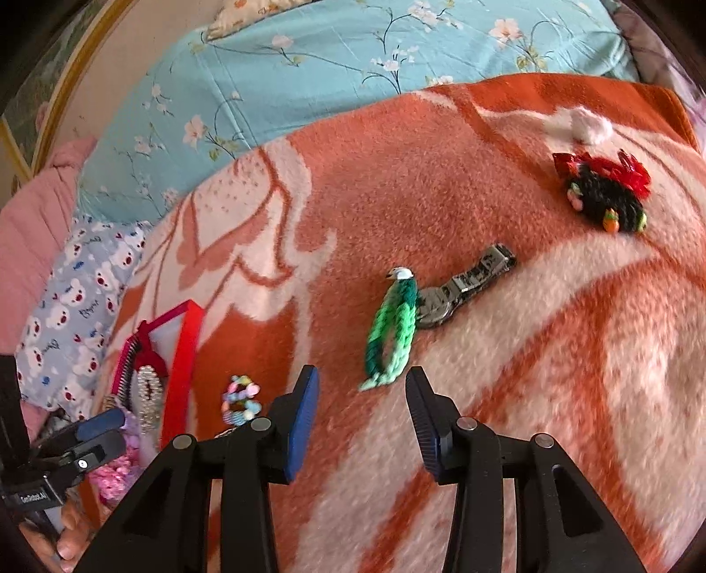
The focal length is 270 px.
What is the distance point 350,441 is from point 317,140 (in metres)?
0.382

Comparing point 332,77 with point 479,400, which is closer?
point 479,400

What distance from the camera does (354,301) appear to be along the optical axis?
0.736ft

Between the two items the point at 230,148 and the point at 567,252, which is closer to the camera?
the point at 567,252

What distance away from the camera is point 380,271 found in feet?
0.740

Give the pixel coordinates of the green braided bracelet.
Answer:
(393, 329)

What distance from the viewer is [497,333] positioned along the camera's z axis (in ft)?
0.480

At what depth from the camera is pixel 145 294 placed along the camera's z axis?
44.3 centimetres

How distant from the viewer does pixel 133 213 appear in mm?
506

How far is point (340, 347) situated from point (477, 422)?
0.138 m

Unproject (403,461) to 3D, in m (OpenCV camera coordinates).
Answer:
(0.025, 0.085, 0.128)

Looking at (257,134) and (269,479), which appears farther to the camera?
(257,134)

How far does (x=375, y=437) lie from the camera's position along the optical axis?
0.145 m

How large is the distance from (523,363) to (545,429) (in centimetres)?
4.0

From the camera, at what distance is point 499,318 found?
151 mm

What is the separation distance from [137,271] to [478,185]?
72.9 cm

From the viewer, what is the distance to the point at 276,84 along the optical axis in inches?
12.68

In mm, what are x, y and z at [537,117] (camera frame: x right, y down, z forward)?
(226, -234, 227)
